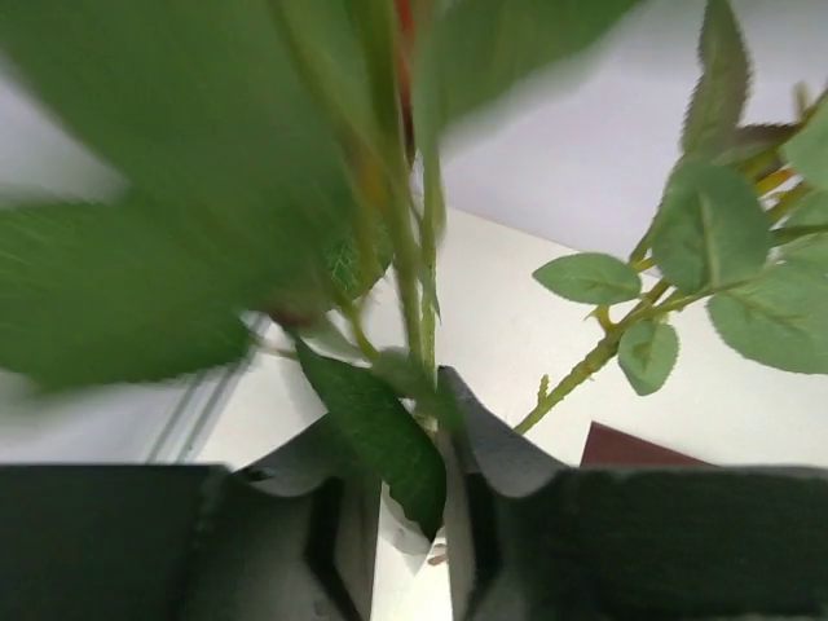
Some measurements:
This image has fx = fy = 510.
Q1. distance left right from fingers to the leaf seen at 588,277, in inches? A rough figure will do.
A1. From here, 2 in right.

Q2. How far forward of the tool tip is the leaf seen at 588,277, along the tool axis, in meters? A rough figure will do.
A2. I'd say 0.03 m.

